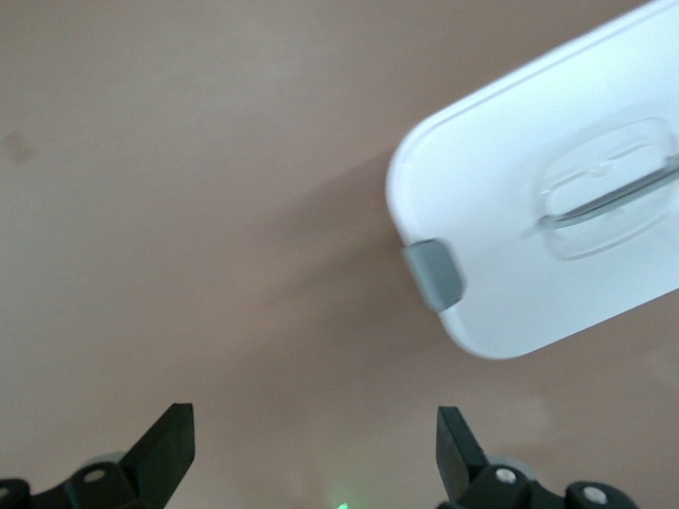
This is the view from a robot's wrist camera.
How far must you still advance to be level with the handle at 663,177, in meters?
0.182m

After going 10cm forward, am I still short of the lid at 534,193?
yes

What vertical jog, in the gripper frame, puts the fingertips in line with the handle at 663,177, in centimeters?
up 11.4cm

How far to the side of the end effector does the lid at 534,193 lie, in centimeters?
right 16.8cm

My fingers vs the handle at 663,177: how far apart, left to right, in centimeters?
right 27.4cm

